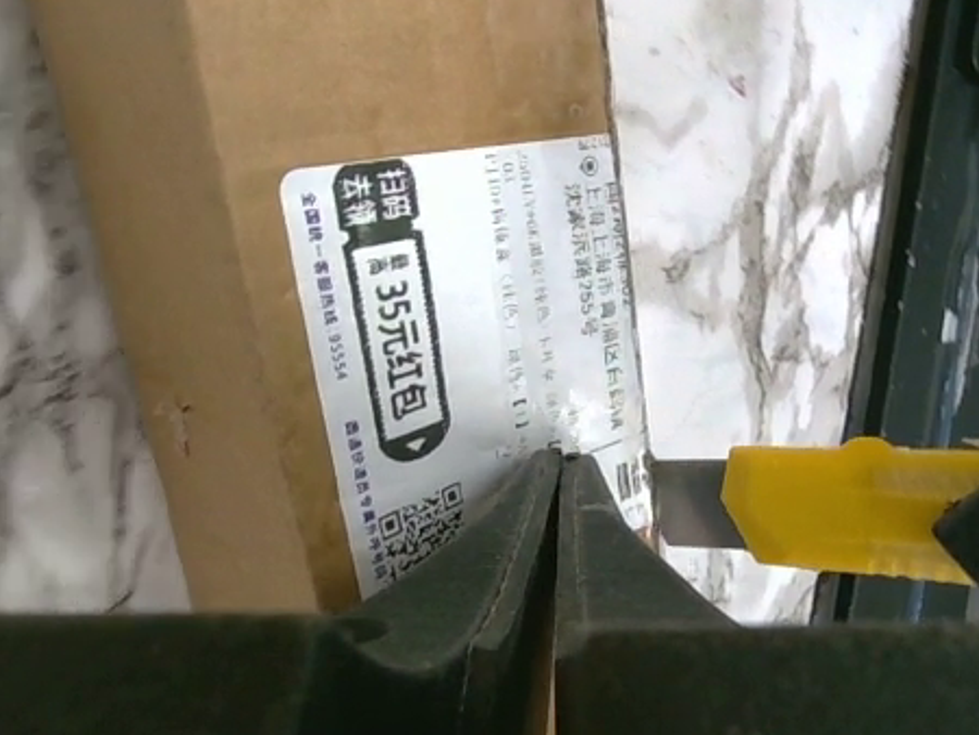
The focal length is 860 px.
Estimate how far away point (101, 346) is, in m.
0.164
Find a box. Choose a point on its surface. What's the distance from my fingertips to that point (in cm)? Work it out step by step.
Where the fingertips would meet: pixel (556, 472), depth ≈ 14.9 cm
Box: pixel (286, 16), depth ≈ 10.8 cm
Forward = object depth − fingertip depth = 10.8 − 14.9 = -4.1 cm
Right of the fingertips ≈ -3.3 cm
Down from the fingertips ≈ -6.3 cm
Straight-line distance = √(forward² + right² + down²) = √((-4.1)² + (-3.3)² + (-6.3)²) = 8.2 cm
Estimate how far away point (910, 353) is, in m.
0.401
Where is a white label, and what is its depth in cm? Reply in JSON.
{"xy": [464, 277], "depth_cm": 12.9}
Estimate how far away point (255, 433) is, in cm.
11.9
